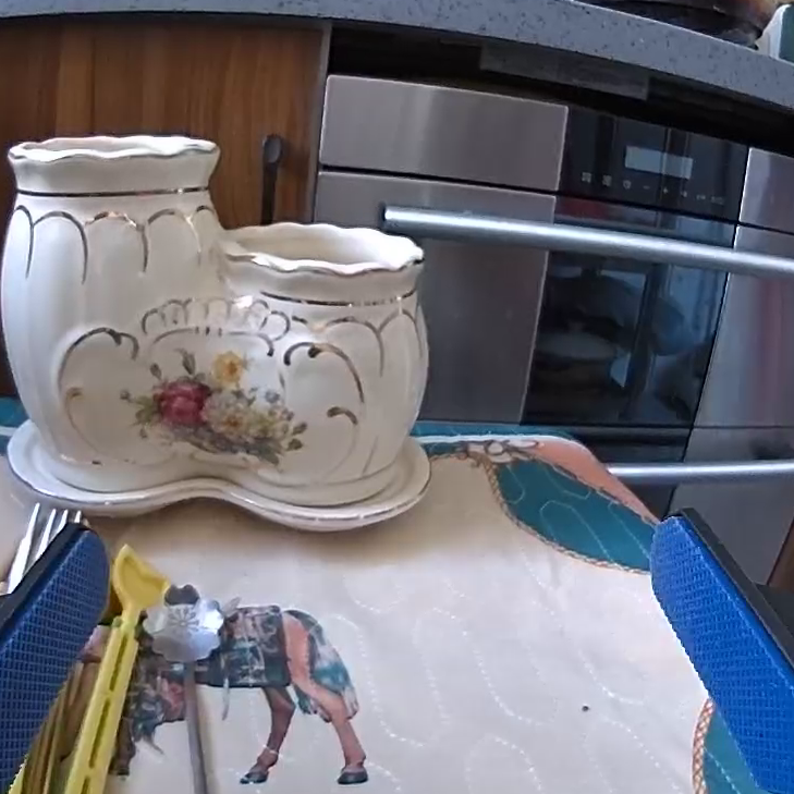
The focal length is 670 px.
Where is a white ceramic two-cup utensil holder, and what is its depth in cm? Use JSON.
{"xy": [207, 338], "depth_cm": 23.4}
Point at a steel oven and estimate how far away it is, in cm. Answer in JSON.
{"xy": [599, 294], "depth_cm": 57.8}
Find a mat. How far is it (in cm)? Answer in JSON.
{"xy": [490, 773], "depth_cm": 15.9}
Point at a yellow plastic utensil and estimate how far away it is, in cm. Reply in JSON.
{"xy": [104, 719], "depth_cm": 15.8}
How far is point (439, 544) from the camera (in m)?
0.273
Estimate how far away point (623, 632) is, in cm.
22.1
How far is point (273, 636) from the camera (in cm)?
21.1
